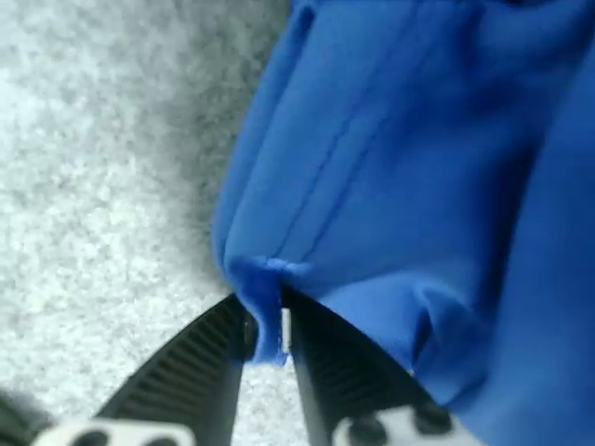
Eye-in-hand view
The blue shirt at (409, 176) has a depth from the camera of 93 millimeters.
Pixel (74, 241) has a depth from the camera of 102 millimeters.
Pixel (184, 128) has a depth from the camera of 89 millimeters.
